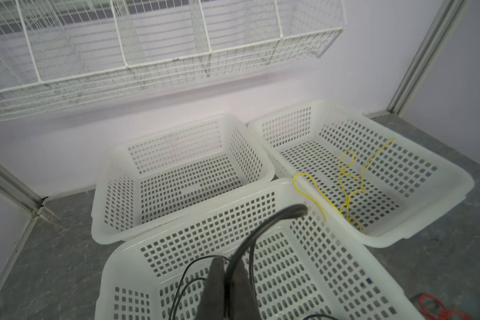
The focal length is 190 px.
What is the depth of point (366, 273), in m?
0.241
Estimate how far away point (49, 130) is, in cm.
44.2
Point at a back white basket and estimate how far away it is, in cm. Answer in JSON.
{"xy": [178, 166], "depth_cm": 54.4}
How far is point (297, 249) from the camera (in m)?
0.354
